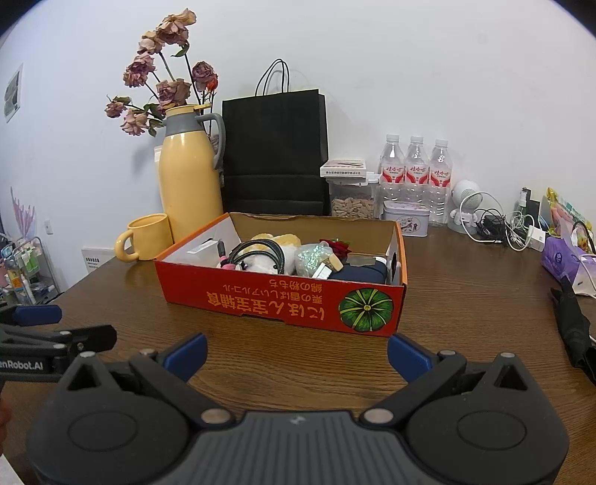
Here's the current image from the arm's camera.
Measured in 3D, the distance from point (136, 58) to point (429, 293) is 76.9 centimetres.
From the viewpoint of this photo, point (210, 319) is 34.5 centimetres away.
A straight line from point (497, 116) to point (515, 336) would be 59.6 centimetres long.
